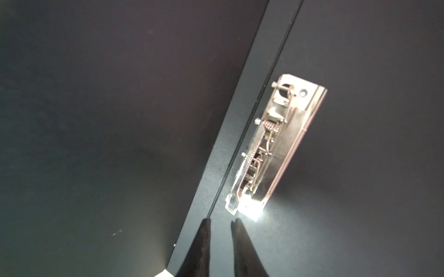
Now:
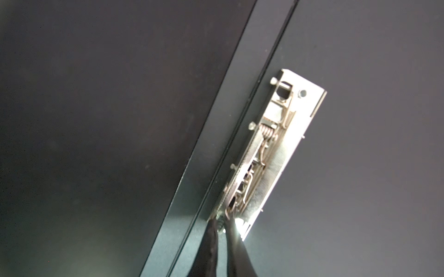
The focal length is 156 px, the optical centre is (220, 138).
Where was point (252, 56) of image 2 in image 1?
[257, 67]
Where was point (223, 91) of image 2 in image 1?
[236, 96]
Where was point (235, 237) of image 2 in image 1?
on the gripper
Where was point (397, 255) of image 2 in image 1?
out of view
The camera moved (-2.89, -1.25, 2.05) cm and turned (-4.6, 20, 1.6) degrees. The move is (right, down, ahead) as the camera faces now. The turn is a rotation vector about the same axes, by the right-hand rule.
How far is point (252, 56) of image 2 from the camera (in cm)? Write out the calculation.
In image 1: (257, 67)
Lens distortion: small, but non-square pixels can throw off triangulation
Depth by eye ≈ 8.0 cm
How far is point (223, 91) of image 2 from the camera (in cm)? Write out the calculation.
In image 1: (236, 96)
Lens distortion: small
Corrected for the turn = (236, 96) rotated by (4.6, -20, -1.6) degrees = (179, 81)
Parallax in x = 179 − 223 = -44 px
Pixels from centre = 179 − 220 = -41 px
Depth = (focal length × move right − pixels from centre × move ahead) / parallax = (156 × (-2.89) − (-41) × 2.05) / (-44) = (-450.84 − (-84.05)) / (-44) = -366.79 / (-44) = 8.3 cm
